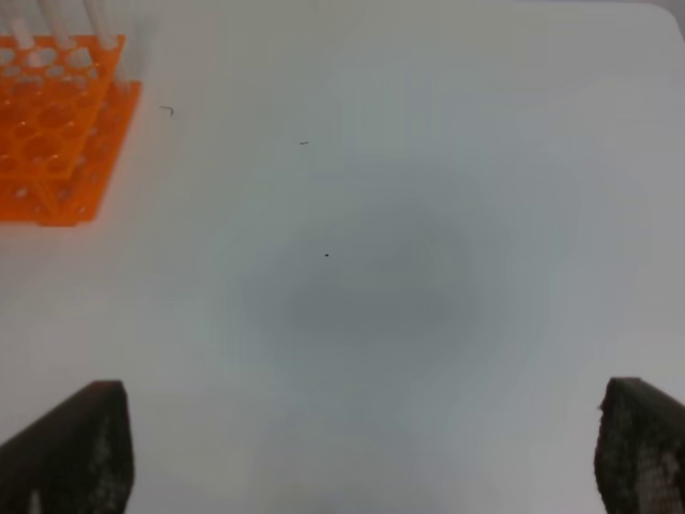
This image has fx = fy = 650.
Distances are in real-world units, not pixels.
Q: Find the distance between point <530, 178> and point <413, 273>. Tell me briefly.
A: 13.1 centimetres
Q: Is point <215, 26> located more distant from the camera compared to point <561, 276>?
A: Yep
Q: what is distance of point <657, 31> to the camera
Tell me briefly.
A: Looks like 62.3 centimetres.
Q: How far is point <158, 304> from where the picture was taken? Tell me briefly.
A: Depth: 43.6 centimetres.
